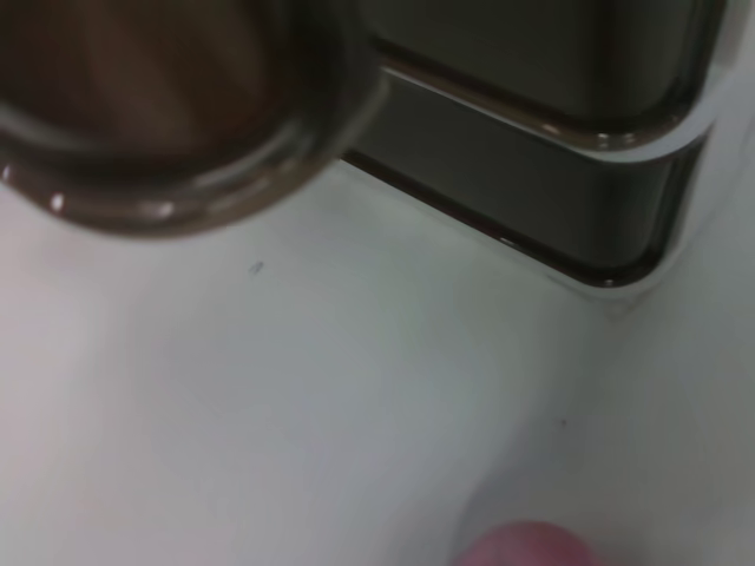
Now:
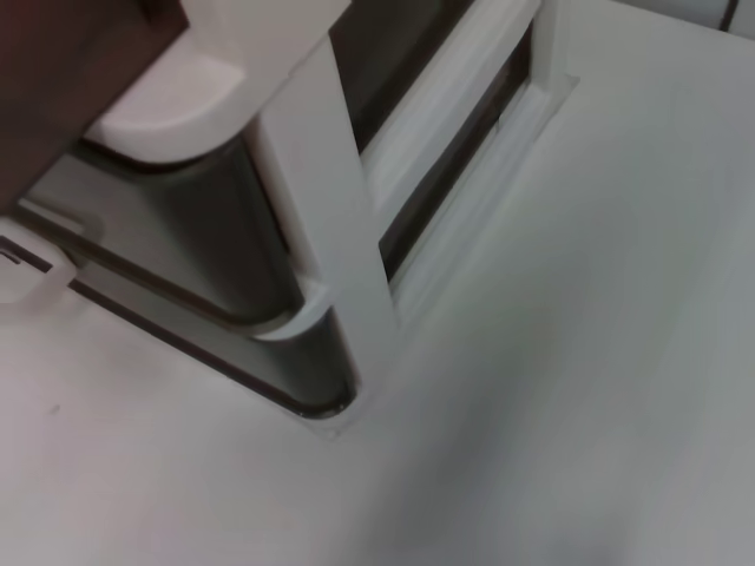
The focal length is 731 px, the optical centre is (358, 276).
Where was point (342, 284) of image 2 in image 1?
[746, 75]
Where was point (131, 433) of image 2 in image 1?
[353, 297]
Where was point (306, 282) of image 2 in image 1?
[718, 62]
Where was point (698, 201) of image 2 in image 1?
out of view
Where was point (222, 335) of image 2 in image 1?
[511, 166]
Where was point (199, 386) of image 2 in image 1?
[435, 242]
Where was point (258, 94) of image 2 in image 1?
out of view
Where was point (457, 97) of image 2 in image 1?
out of view
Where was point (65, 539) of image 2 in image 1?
[283, 418]
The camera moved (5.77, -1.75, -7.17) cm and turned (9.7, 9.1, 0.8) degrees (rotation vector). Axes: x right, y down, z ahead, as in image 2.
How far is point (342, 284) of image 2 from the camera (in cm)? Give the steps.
Match in image 1: (746, 75)
Lens distortion: small
Without the rotation = (746, 75) rotated by (-9.7, -9.1, -0.8) degrees = (597, 208)
Shift in x = 597 − 342 = 255 px
Pixels from centre = 597 − 358 = 239 px
Depth = (focal length × move right − pixels from centre × move ahead) ÷ shift = (731 × 5.77 − 239 × (-7.17)) ÷ 255 = (4217.87 − (-1713.63)) ÷ 255 = 5931.5 ÷ 255 = 23.3 cm
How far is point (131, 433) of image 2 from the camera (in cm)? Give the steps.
Match in image 1: (353, 297)
Lens distortion: small
Without the rotation = (353, 297) rotated by (-9.7, -9.1, -0.8) degrees = (235, 425)
Shift in x = 235 − 131 = 104 px
Pixels from centre = 235 − 358 = -123 px
Depth = (focal length × move right − pixels from centre × move ahead) ÷ shift = (731 × 5.77 − (-123) × (-7.17)) ÷ 104 = (4217.87 − 881.91) ÷ 104 = 3335.96 ÷ 104 = 32.1 cm
